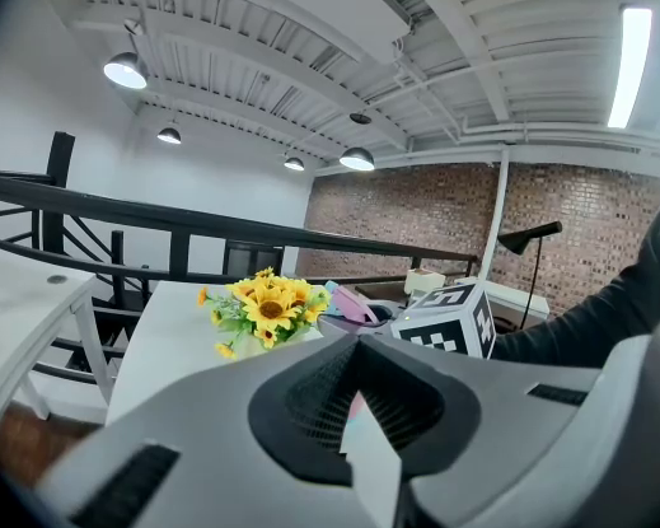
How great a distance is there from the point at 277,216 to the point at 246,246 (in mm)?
1454

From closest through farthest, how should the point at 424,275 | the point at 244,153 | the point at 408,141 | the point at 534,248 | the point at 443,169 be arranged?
the point at 424,275 < the point at 534,248 < the point at 443,169 < the point at 408,141 < the point at 244,153

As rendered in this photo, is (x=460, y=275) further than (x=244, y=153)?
No

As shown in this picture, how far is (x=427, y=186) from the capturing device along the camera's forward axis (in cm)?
301.1

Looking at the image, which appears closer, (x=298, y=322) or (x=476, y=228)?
(x=298, y=322)

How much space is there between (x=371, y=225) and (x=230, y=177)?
3743 mm

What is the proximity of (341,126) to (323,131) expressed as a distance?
56.0 cm

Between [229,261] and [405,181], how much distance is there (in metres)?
5.438

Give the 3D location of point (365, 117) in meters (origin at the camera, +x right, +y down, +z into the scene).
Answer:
(0.418, -1.895, 2.027)

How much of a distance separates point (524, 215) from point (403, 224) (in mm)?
2044

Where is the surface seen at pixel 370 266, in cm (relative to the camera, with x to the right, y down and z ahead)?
(80.5, 5.9, 376.1)

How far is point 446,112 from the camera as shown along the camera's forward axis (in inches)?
69.91

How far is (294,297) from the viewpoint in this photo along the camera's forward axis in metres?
0.351

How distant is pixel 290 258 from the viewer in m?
6.144

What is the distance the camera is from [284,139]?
4454mm

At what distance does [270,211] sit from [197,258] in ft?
7.529

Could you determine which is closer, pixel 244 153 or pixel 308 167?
pixel 244 153

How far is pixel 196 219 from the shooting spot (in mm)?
607

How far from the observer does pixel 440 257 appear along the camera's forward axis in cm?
156.2

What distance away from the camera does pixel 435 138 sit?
280.4 cm

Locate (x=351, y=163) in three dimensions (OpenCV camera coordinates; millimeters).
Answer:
(279, -1407, 2441)

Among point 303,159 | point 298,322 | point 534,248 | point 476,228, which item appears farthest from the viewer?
point 303,159

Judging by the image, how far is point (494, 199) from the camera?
7.101 ft
